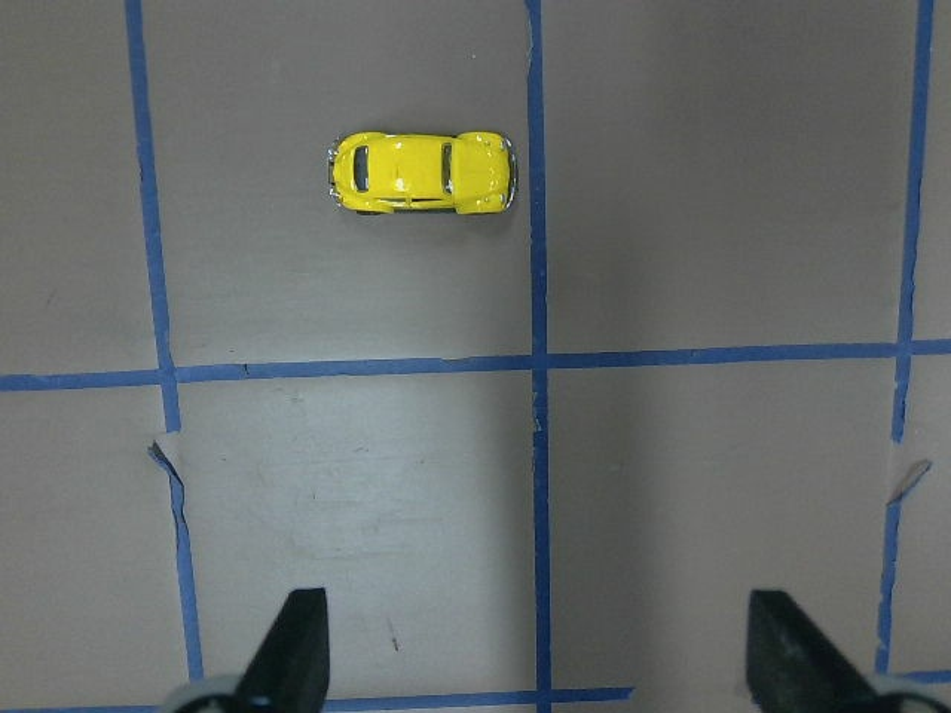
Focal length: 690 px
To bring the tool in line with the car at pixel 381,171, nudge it left.
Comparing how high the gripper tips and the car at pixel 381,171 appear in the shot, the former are lower.
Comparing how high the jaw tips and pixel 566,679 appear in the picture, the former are higher.
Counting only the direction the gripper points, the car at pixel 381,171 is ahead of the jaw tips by 25.3 centimeters.
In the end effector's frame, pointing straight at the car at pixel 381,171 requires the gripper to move up.
